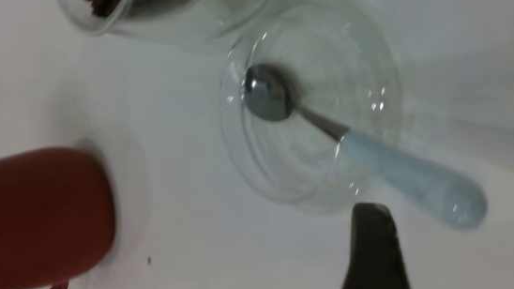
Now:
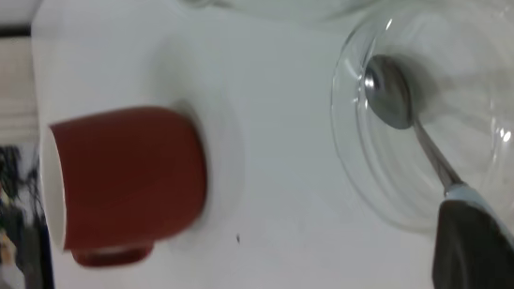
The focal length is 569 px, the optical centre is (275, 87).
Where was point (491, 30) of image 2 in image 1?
[334, 37]
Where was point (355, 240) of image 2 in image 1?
[252, 230]
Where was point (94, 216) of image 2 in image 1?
[5, 254]
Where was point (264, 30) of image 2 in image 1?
[157, 62]
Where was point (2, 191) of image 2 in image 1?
out of view
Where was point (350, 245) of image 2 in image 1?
[249, 236]
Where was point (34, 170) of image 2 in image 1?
out of view
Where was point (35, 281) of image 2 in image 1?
out of view
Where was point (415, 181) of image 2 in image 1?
[294, 167]
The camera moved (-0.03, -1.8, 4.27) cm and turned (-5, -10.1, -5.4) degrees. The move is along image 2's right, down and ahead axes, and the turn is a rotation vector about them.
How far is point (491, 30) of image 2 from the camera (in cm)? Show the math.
Match in image 1: (334, 37)
Lens distortion: small
With the camera's turn undone = (334, 37) rotated by (5, 10.1, 5.4) degrees = (447, -5)
Shift in x = 447 − 491 = -44 px
Pixels from centre = 447 − 275 = 172 px
Depth = (focal length × move right − pixels from centre × move ahead) ÷ shift = (569 × (-0.03) − 172 × 4.27) ÷ (-44) = (-17.07 − 734.44) ÷ (-44) = -751.51 ÷ (-44) = 17.1 cm
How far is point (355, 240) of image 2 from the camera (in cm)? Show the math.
Match in image 1: (252, 230)
Lens distortion: small
With the camera's turn undone = (252, 230) rotated by (5, 10.1, 5.4) degrees = (341, 181)
Shift in y = 181 − 240 = -59 px
Pixels from centre = 181 − 87 = 94 px
Depth = (focal length × move down − pixels from centre × move ahead) ÷ shift = (569 × (-1.8) − 94 × 4.27) ÷ (-59) = (-1024.2 − 401.38) ÷ (-59) = -1425.58 ÷ (-59) = 24.2 cm
